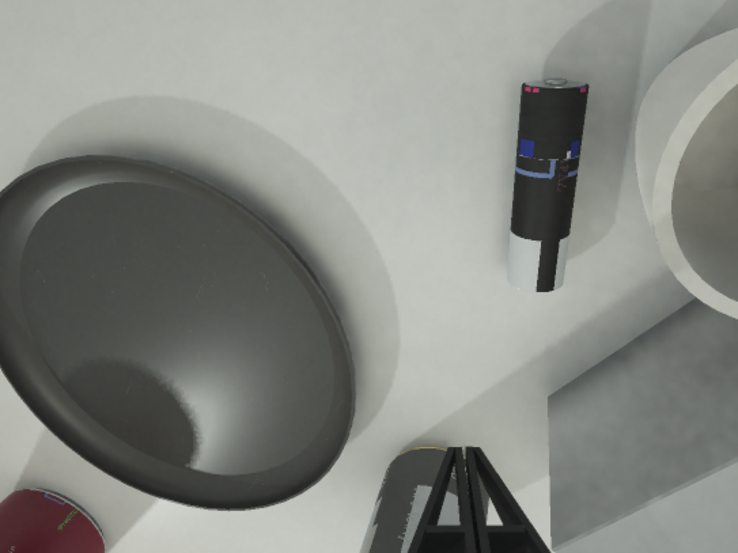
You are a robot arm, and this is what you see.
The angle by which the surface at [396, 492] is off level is 90°.
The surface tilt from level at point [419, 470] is 90°.
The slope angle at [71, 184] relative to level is 24°.
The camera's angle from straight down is 30°.
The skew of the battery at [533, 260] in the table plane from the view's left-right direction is 87°.
